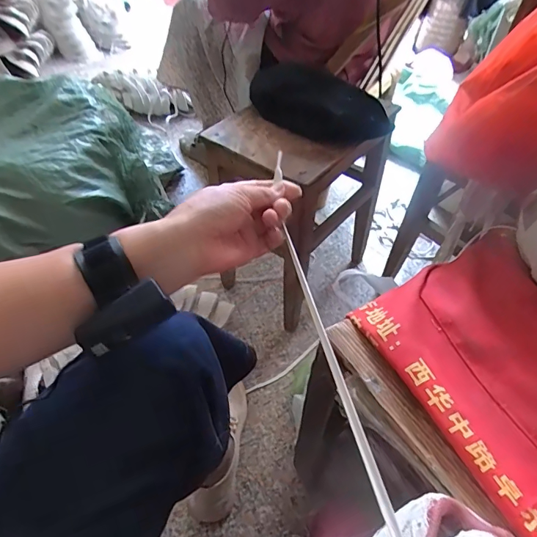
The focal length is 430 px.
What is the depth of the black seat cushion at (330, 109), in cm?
74.8
